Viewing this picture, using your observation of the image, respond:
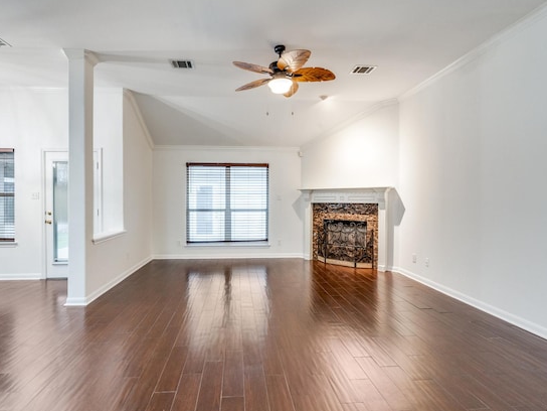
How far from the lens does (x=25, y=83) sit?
4746 millimetres

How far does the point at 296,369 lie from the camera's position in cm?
241

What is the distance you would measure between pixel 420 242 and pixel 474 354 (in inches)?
96.1

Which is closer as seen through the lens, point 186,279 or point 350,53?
point 350,53

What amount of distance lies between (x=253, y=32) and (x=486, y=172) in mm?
2931

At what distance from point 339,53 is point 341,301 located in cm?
297

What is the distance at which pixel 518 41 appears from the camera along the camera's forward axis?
10.6 feet

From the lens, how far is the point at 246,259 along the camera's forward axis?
6.94 meters

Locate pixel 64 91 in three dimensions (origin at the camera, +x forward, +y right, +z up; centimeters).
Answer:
(500, -325, 178)

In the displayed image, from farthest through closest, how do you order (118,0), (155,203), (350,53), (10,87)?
1. (155,203)
2. (10,87)
3. (350,53)
4. (118,0)

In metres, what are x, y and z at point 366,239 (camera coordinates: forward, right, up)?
(5.99, 1.70, -0.62)

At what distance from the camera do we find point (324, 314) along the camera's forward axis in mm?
3582

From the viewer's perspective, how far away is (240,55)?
3.87 meters

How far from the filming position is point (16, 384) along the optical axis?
2.16 meters

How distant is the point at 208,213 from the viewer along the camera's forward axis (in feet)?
23.1

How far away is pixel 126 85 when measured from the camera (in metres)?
4.87

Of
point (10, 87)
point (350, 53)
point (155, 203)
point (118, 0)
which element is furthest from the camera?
point (155, 203)

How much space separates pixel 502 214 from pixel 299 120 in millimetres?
3799

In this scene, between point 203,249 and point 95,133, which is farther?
point 203,249

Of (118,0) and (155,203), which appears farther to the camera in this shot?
(155,203)

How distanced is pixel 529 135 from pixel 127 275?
554cm

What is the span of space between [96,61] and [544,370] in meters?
5.33

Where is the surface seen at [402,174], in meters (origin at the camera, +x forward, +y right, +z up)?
(5.46, 2.15, 0.51)
